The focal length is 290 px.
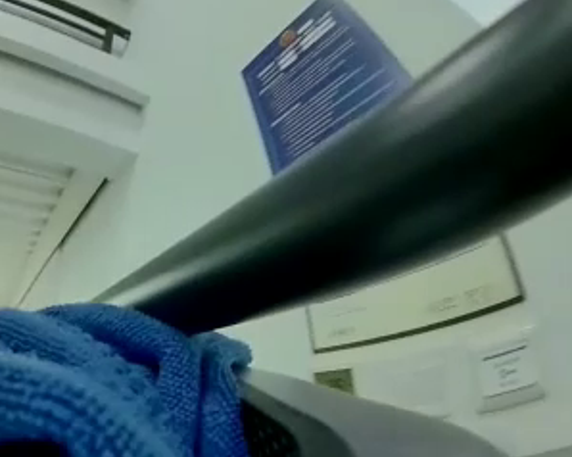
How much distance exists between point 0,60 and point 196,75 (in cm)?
82.5

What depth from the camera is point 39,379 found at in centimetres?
4.5

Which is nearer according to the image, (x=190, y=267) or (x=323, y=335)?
(x=190, y=267)

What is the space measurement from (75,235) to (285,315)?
5.212ft

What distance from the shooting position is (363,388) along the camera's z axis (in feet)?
1.327

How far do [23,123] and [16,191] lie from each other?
3.111 ft

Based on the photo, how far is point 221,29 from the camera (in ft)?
2.694

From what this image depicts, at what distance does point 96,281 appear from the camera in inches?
43.62

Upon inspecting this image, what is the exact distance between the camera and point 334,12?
1.809ft

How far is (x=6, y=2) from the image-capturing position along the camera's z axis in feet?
3.012

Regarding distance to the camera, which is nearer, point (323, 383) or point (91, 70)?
point (323, 383)

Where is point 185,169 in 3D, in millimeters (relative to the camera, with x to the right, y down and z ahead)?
(-288, -175, 804)

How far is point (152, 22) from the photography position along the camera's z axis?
1.331 meters

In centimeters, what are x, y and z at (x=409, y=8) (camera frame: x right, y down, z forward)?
(24.5, -37.6, 45.9)

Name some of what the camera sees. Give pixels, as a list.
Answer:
- blue cloth [116, 436]
- pole [430, 158]

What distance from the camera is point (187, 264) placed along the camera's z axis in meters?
0.080

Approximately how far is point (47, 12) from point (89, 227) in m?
1.450

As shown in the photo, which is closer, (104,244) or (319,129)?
(319,129)
